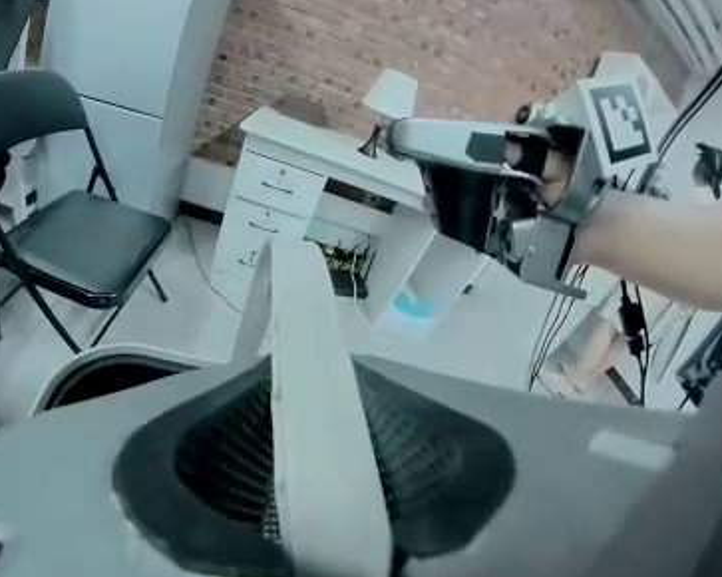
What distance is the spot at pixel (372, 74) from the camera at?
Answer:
The picture puts the spot at pixel (372, 74) at a depth of 126 cm.
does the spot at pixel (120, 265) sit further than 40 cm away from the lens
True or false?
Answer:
true
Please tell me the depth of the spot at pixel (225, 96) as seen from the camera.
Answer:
The picture puts the spot at pixel (225, 96) at a depth of 118 cm.
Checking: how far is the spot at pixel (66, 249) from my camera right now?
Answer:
Relative to the camera, the spot at pixel (66, 249) sits at a depth of 53 cm.
